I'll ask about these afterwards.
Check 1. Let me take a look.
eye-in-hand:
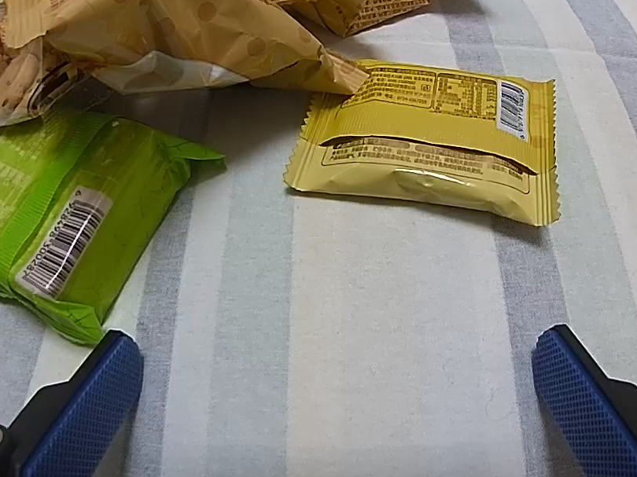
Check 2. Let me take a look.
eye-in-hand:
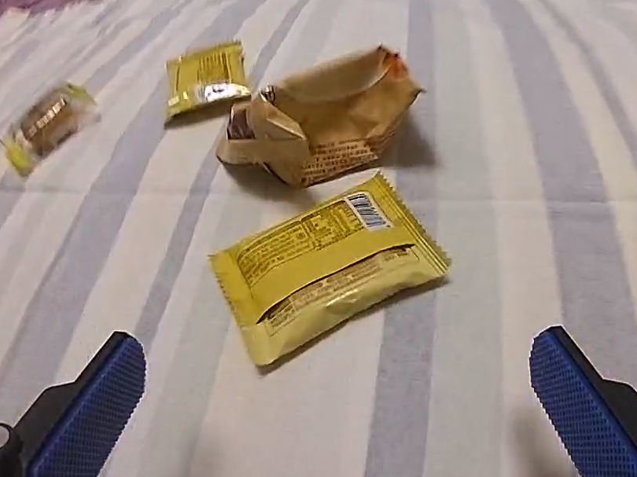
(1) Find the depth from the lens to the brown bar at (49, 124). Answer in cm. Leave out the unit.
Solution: 26.8
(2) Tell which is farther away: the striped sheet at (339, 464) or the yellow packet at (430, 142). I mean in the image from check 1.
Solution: yellow packet
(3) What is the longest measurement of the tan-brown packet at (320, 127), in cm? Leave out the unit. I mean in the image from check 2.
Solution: 9.4
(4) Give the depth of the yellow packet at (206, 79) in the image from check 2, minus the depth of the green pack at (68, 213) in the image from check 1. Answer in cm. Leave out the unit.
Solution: 16.9
